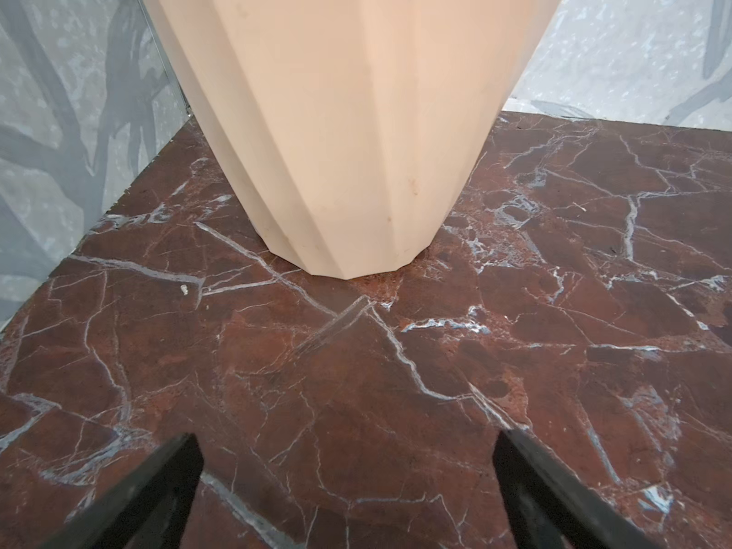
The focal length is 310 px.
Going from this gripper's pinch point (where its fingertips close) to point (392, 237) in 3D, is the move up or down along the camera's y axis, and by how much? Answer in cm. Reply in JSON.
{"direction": "up", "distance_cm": 7.0}

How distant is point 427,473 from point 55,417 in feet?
0.643

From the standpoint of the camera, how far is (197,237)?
232 mm

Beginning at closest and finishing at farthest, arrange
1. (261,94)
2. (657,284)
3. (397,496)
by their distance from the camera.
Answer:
1. (261,94)
2. (397,496)
3. (657,284)

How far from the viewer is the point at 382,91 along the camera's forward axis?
0.346 feet

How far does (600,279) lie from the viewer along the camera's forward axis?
9.25 inches

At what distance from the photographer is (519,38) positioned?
114 mm

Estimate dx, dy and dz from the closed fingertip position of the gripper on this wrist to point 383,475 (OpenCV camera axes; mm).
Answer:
(14, 42, 57)

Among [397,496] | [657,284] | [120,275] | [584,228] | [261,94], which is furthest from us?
[584,228]

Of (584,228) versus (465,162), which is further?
(584,228)

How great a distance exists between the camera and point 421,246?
21.6cm

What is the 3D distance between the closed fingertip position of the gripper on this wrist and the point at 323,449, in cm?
7.1

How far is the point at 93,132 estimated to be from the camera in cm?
28.5

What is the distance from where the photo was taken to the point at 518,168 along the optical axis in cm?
31.1

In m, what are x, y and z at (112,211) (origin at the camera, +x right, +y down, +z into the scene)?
(-0.210, -0.049, 0.241)

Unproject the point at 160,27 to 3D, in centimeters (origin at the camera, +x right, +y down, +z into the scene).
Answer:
(-7.6, -8.6, 10.8)

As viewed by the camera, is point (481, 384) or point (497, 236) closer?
point (481, 384)

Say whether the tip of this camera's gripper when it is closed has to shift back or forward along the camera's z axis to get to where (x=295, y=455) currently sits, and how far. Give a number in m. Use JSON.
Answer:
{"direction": "forward", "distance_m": 0.058}

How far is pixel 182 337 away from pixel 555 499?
0.193 m

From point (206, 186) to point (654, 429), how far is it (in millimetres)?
346

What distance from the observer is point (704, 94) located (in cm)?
37.1

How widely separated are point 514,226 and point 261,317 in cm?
21.1

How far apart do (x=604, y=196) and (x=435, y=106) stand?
0.847 feet

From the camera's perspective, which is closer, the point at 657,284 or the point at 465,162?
the point at 465,162

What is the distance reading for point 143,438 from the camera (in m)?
0.151

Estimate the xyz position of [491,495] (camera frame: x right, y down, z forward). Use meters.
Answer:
(0.059, 0.099, 0.152)

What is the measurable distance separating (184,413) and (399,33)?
187 millimetres
